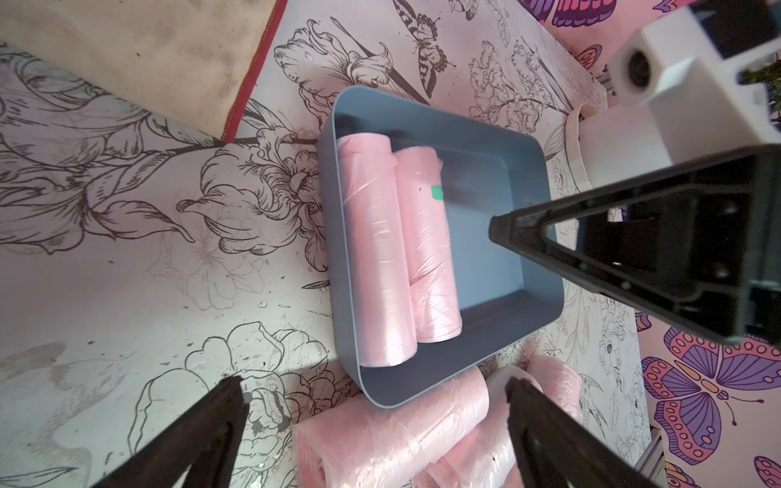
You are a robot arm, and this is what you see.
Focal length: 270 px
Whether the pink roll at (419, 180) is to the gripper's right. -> yes
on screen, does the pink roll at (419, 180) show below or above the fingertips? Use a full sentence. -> The pink roll at (419, 180) appears above the fingertips in the frame.
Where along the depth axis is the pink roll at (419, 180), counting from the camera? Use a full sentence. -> The distance between the lens and the pink roll at (419, 180) is 18.5 centimeters.
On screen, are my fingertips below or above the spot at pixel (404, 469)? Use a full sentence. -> In the photo, the fingertips are above the spot at pixel (404, 469).
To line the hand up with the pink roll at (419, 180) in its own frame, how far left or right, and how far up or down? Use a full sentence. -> The sideways and vertical offset from the gripper's axis to the pink roll at (419, 180) is 2.7 centimeters right and 3.8 centimeters up.
